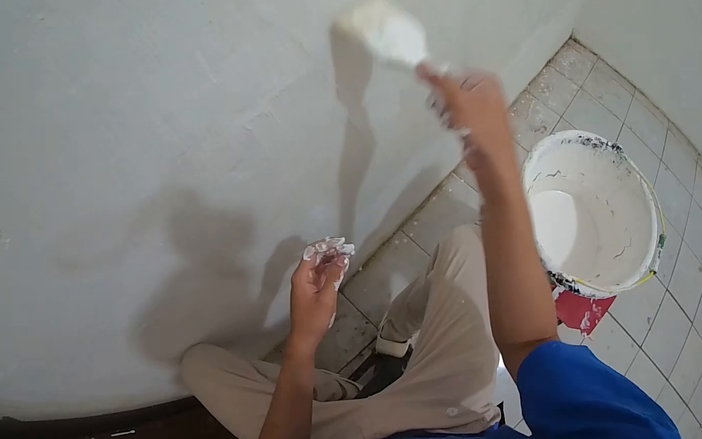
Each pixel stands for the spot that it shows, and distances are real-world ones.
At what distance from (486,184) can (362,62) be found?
0.218 m

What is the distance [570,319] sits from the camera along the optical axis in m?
0.506

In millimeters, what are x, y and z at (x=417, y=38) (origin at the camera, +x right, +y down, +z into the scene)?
(67, -182, 273)

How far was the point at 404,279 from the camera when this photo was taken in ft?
3.518

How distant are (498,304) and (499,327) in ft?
0.106

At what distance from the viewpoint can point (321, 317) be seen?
1.174 ft

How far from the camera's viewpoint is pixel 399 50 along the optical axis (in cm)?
26.9

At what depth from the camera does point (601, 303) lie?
1.639ft

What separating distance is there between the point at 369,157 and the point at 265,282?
316 millimetres

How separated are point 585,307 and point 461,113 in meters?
0.557

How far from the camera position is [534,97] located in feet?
4.085

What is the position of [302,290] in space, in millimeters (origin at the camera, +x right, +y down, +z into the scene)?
(-58, 85, 366)

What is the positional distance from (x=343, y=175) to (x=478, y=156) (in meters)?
0.318

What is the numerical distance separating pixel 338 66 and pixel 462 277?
14.49 inches

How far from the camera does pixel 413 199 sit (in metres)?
1.014

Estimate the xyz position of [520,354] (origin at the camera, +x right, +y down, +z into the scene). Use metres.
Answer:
(0.195, 0.161, 0.304)

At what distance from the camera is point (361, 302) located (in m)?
1.057

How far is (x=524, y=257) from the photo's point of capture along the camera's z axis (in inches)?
10.81
